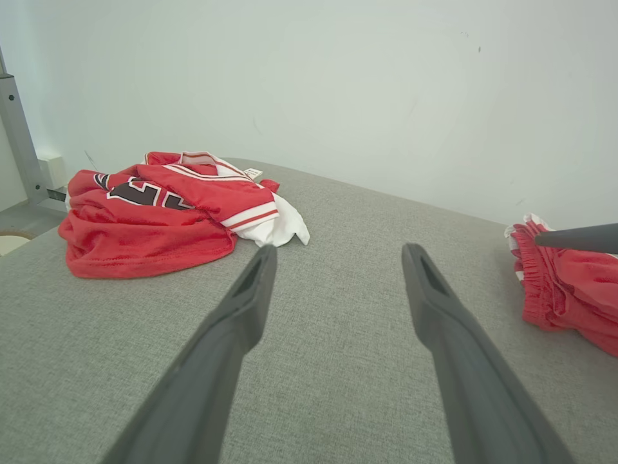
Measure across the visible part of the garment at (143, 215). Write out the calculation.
Actual span ≈ 19.4 cm
Opposite edges: (59, 233), (270, 189)
Apparent span = sqrt((270 - 59)^2 + (233 - 189)^2) = 216 px
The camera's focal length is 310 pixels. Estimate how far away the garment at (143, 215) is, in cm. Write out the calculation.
Depth = focal length * actual span / apparent span = 310 * 19.4 / 216 = 27.8 cm
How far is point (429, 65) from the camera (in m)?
0.550
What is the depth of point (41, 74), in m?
0.697
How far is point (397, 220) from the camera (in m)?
0.414
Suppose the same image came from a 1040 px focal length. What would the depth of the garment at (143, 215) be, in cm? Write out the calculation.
Depth = focal length * actual span / apparent span = 1040 * 19.4 / 216 = 93.4 cm
